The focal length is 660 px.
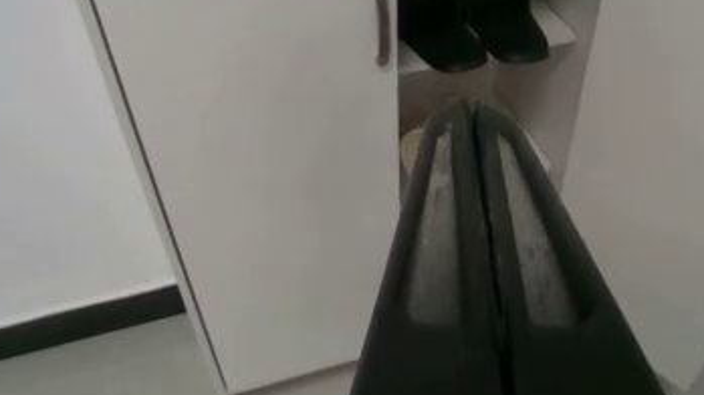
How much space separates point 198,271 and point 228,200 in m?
0.099

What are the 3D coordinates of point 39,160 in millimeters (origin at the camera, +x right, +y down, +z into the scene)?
(-410, -52, 917)

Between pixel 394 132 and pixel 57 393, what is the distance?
75.2cm

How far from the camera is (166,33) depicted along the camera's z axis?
0.525m

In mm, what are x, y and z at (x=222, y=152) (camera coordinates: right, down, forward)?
(-116, -43, 622)

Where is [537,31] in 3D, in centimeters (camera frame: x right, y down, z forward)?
(21.3, -19.1, 72.9)

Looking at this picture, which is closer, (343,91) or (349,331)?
(343,91)

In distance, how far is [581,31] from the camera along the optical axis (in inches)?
28.58

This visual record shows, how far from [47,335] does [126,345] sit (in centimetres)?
12.2

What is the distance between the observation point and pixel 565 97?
0.801 m

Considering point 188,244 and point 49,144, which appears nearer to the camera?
point 188,244

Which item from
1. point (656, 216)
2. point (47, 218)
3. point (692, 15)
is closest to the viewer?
point (692, 15)

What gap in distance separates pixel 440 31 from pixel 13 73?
1.683ft

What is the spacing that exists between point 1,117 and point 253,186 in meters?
0.401

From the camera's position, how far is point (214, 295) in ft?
2.477

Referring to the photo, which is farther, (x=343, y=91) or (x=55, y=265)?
(x=55, y=265)

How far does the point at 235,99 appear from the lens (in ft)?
1.926

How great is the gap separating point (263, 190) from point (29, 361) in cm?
68.7

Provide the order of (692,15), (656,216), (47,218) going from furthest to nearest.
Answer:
(47,218) > (656,216) > (692,15)

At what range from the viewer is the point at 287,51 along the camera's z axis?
0.569m

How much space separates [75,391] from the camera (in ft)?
3.603

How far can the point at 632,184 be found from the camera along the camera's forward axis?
745 millimetres

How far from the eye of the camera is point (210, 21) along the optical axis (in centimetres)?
52.9
